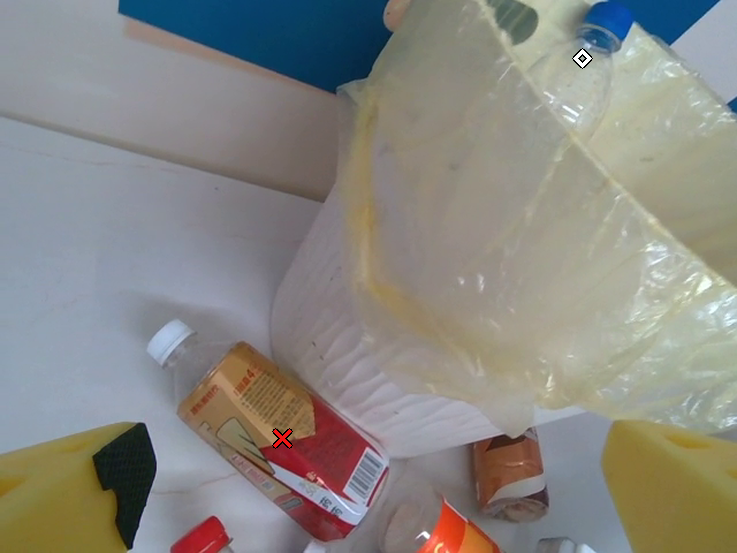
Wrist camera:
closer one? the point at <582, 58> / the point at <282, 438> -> the point at <282, 438>
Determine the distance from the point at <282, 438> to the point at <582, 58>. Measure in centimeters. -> ~33.9 centimetres
